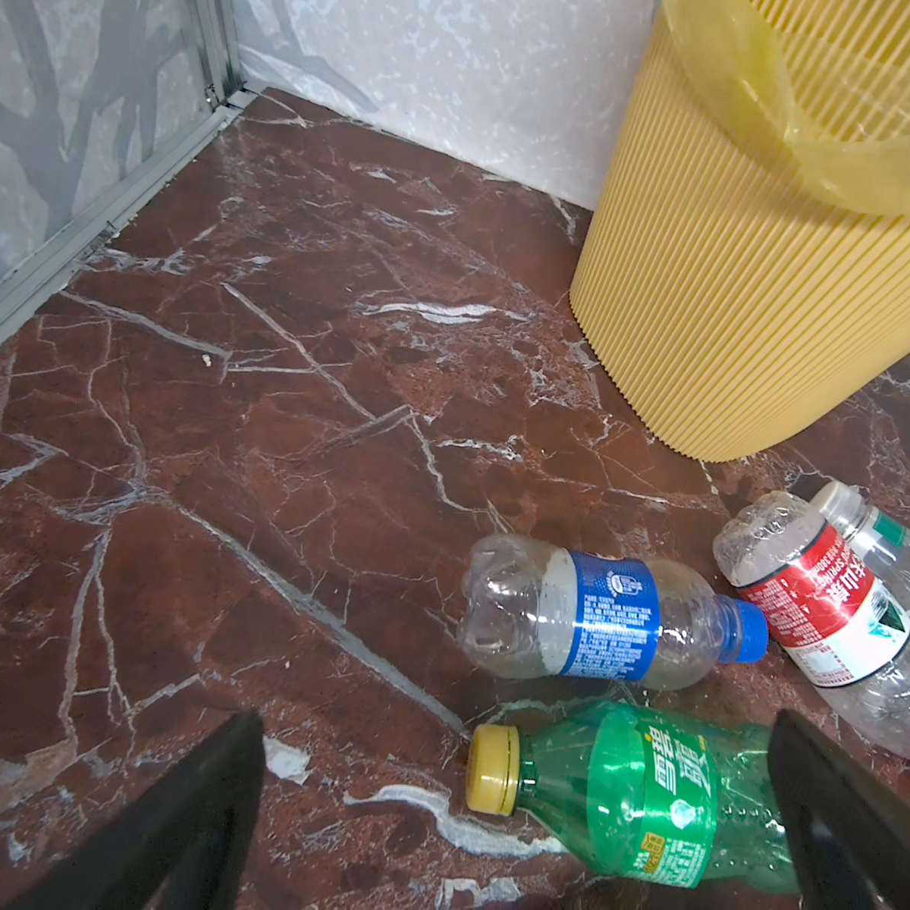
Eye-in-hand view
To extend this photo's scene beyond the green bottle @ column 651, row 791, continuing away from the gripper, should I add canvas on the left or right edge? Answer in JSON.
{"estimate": "right"}
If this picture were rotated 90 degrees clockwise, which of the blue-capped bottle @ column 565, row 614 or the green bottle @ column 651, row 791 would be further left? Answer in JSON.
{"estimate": "the green bottle"}
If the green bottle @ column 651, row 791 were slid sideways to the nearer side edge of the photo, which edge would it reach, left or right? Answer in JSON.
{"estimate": "right"}
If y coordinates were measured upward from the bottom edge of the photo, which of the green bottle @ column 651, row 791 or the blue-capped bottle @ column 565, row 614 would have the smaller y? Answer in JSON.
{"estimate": "the green bottle"}
